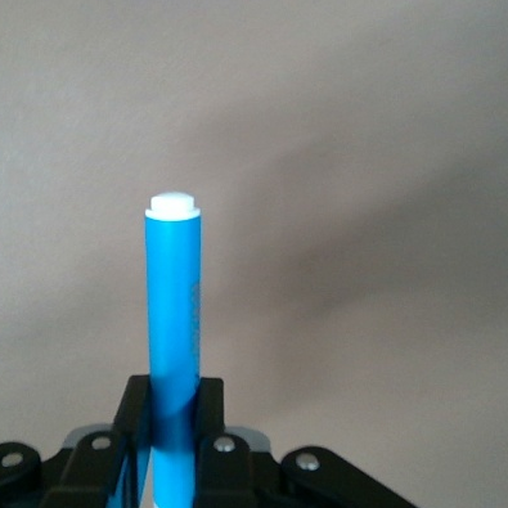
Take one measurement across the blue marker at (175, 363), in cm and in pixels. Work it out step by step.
Physical size ~ 1.4 cm
Edge pixels: (149, 363), (198, 363)
Size in pixels = 198 - 149 = 49 px
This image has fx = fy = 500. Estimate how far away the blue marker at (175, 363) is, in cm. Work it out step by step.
Depth = focal length * physical size / size in pixels = 500 * 1.4 / 49 = 14.3 cm
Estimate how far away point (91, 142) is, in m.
0.237
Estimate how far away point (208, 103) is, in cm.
23.1
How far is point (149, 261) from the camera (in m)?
0.134
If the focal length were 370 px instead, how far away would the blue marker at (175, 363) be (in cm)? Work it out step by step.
Depth = focal length * physical size / size in pixels = 370 * 1.4 / 49 = 10.6 cm
